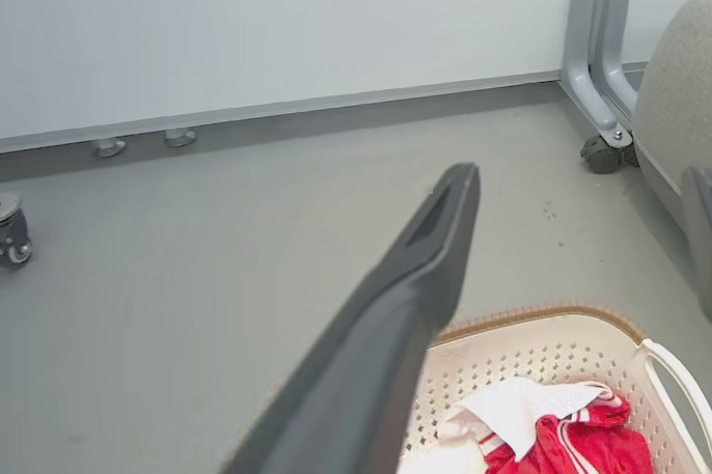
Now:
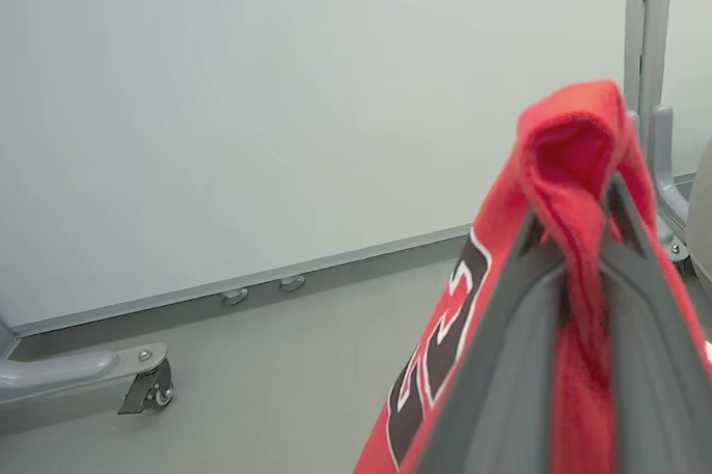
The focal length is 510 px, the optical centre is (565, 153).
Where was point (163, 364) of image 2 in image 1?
[16, 216]
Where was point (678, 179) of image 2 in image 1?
[627, 67]
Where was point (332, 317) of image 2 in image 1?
[229, 179]
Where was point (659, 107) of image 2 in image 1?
out of view
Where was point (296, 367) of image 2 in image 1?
[184, 229]
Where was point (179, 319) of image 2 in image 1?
[39, 170]
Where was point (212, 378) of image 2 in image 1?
[80, 236]
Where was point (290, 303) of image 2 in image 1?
[178, 160]
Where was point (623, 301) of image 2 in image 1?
on the gripper
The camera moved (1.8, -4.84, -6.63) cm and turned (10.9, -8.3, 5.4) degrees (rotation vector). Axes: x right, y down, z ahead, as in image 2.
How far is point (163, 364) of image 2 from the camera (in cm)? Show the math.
Same point in image 1: (16, 216)
Lens distortion: too large to triangulate
Estimated depth ≈ 64.0 cm
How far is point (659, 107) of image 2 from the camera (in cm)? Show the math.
Same point in image 1: out of view, so can't triangulate
Estimated depth ≈ 89.8 cm
